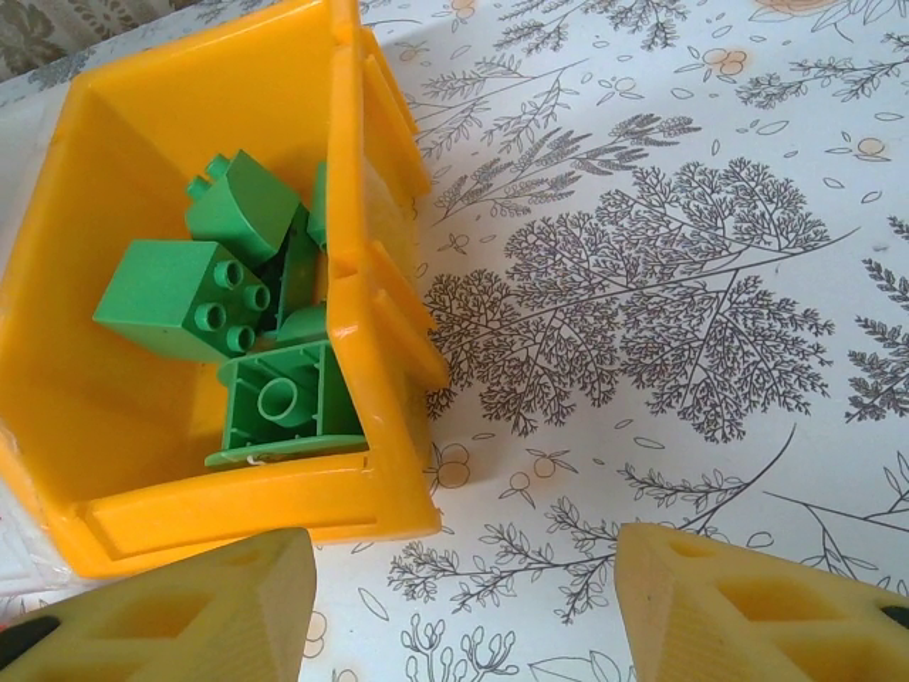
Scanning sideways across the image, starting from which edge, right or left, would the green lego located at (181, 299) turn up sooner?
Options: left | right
left
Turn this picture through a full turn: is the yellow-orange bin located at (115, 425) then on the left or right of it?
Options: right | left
left
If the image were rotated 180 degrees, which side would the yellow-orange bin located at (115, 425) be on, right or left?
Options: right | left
right
